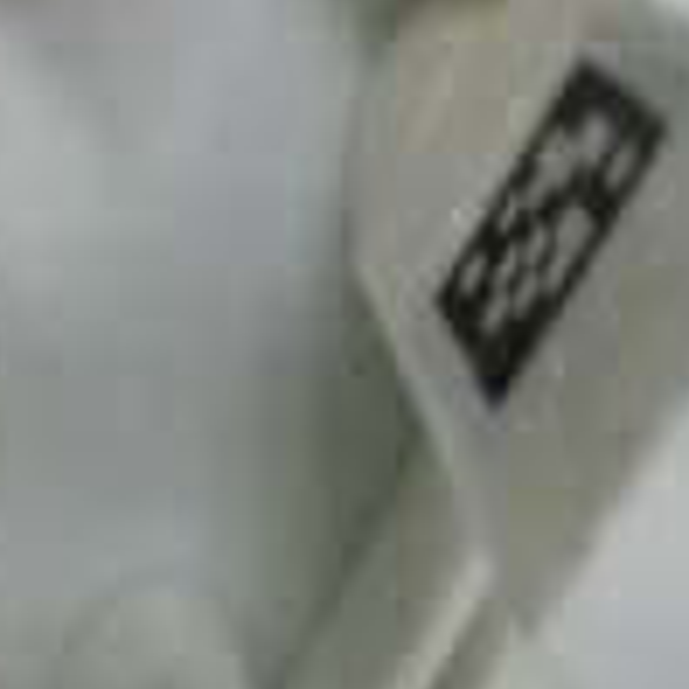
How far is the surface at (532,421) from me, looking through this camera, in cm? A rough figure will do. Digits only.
10
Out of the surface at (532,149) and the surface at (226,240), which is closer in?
surface at (532,149)
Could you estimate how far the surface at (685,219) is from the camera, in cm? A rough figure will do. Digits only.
9
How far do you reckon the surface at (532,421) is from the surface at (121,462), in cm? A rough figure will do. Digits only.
9
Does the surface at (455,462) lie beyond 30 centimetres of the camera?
No
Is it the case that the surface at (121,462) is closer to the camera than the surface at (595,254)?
No
